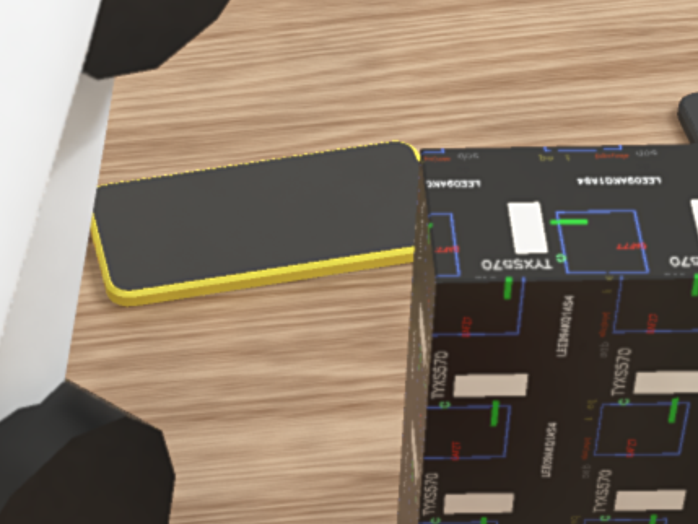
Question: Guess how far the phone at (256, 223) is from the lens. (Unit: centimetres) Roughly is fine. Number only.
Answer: 91

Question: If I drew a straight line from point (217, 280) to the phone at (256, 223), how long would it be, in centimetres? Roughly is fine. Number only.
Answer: 4

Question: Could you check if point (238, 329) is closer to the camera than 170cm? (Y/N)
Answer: Y

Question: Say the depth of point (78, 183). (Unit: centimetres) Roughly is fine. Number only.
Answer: 56

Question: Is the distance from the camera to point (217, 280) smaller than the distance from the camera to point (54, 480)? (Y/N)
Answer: N

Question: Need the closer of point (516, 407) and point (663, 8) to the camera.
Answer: point (516, 407)

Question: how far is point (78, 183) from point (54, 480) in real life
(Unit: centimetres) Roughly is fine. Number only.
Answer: 8

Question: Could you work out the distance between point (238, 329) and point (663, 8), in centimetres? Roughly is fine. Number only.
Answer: 28

